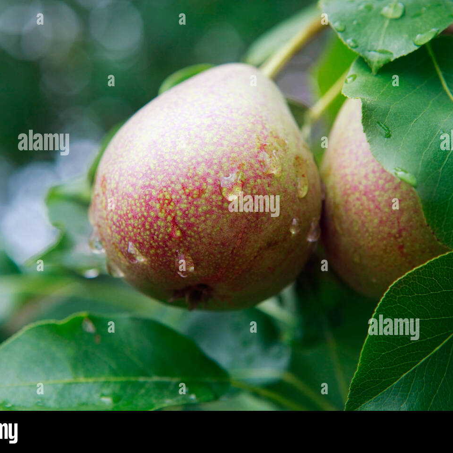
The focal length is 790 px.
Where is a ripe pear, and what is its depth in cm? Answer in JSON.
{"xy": [208, 193], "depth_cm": 19.9}
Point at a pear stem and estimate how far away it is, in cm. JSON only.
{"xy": [323, 104], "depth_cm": 25.7}
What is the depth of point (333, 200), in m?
0.219
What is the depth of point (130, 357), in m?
0.234
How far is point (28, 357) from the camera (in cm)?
22.5
